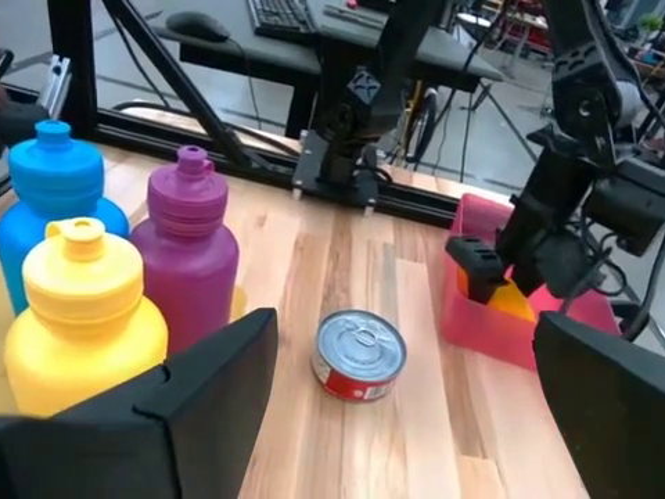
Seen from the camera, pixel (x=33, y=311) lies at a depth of 217 millimeters.
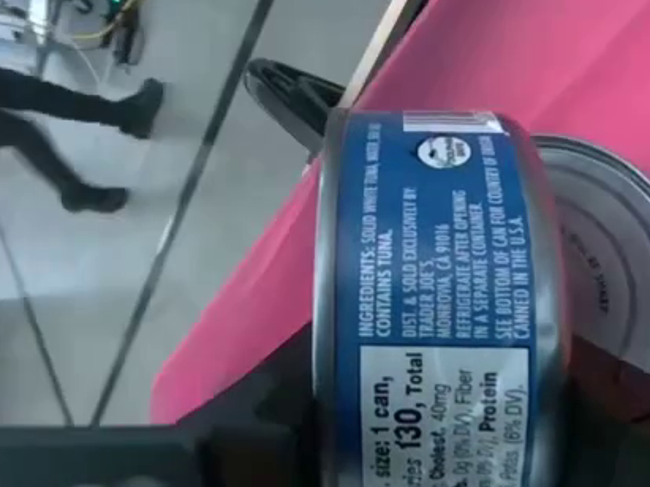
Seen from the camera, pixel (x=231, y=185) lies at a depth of 1599 millimeters.
